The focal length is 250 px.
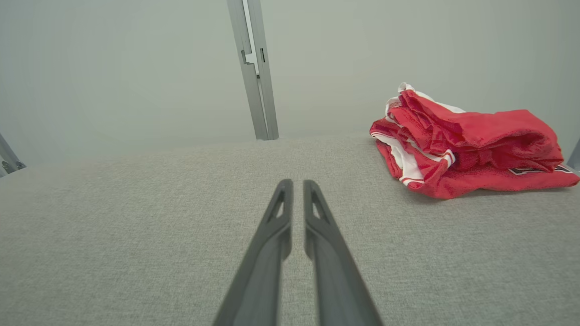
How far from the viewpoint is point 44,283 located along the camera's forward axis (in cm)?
22.8

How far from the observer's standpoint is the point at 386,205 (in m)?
0.270

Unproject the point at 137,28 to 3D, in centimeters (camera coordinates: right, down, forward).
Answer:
(-40.8, -35.9, 64.7)

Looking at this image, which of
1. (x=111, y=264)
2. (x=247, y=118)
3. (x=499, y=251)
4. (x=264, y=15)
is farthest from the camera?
(x=247, y=118)

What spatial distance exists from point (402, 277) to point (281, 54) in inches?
23.91

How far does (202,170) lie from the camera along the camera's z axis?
380 mm

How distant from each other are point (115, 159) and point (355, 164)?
0.449 metres

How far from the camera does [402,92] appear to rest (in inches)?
14.11

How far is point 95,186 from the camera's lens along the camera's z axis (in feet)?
1.226

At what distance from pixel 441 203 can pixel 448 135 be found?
75 millimetres

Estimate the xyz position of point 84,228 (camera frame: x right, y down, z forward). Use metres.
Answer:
(-0.248, 0.080, 0.288)

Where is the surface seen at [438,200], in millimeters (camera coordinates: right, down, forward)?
(164, 41, 271)

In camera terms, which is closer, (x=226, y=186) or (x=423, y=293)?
(x=423, y=293)

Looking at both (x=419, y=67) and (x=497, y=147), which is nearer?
(x=497, y=147)

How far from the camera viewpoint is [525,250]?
0.209 m

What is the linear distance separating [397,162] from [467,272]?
148 millimetres

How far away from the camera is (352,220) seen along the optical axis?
10.08 inches

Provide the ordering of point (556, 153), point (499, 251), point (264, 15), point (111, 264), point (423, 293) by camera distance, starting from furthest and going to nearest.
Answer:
1. point (264, 15)
2. point (556, 153)
3. point (111, 264)
4. point (499, 251)
5. point (423, 293)

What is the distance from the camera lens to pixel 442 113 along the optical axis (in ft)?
0.986

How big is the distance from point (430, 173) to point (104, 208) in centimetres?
40.2

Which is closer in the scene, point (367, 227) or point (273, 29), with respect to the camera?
point (367, 227)

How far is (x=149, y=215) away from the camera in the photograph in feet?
0.965

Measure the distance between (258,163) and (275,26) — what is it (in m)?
0.425
